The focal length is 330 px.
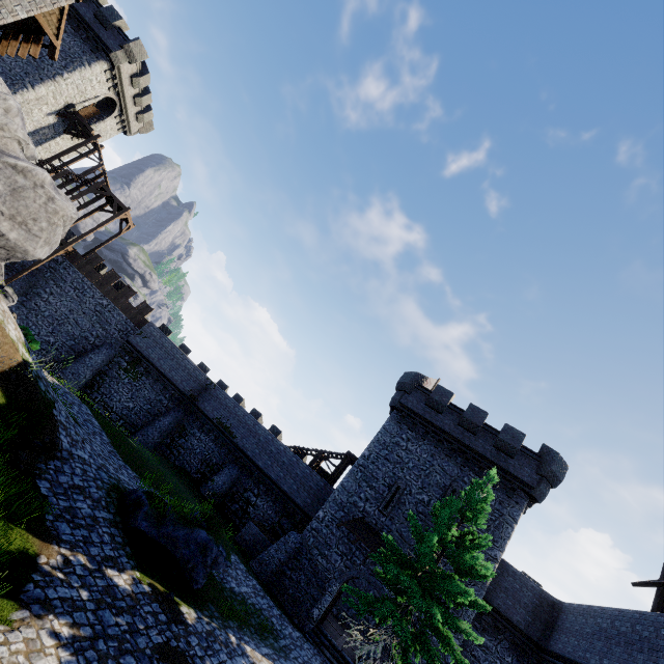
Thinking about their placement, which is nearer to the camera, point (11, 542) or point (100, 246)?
point (11, 542)

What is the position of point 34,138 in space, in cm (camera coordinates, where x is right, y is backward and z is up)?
(-2717, -3034, 1768)

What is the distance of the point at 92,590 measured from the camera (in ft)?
26.0

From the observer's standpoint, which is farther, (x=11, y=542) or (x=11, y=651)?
(x=11, y=542)

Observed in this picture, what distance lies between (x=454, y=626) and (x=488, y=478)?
5.50m

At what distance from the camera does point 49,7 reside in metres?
9.20

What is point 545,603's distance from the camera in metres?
19.2

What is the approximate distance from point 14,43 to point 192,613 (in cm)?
1984

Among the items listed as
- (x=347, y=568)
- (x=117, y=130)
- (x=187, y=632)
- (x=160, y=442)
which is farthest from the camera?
(x=117, y=130)

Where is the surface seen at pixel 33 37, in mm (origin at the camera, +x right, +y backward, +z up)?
(-9132, -10164, 9005)

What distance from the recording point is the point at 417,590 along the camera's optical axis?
11.6 metres

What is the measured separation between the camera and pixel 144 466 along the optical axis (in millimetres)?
19016

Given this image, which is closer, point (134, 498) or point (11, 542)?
point (11, 542)

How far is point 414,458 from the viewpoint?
22.9 m

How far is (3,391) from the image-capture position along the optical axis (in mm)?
10438

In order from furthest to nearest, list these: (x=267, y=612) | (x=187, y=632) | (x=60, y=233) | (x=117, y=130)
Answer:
(x=117, y=130) → (x=267, y=612) → (x=187, y=632) → (x=60, y=233)

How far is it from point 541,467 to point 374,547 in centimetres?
1150

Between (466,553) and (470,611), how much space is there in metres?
9.34

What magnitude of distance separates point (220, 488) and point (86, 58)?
124 feet

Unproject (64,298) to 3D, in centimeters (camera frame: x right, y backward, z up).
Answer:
(-2330, -2895, 294)

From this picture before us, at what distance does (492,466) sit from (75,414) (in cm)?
2432

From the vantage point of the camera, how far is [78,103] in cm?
3050

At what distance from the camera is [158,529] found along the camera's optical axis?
11516 mm
